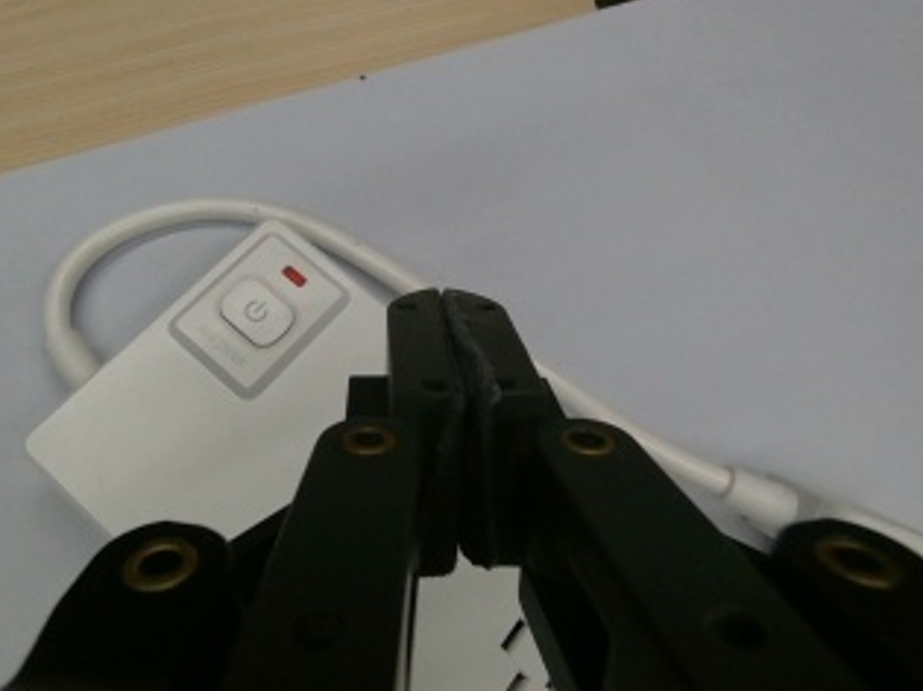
Question: Looking at the power button near (256, 311), how wide is it?
A: 36 mm
B: 17 mm
Answer: B

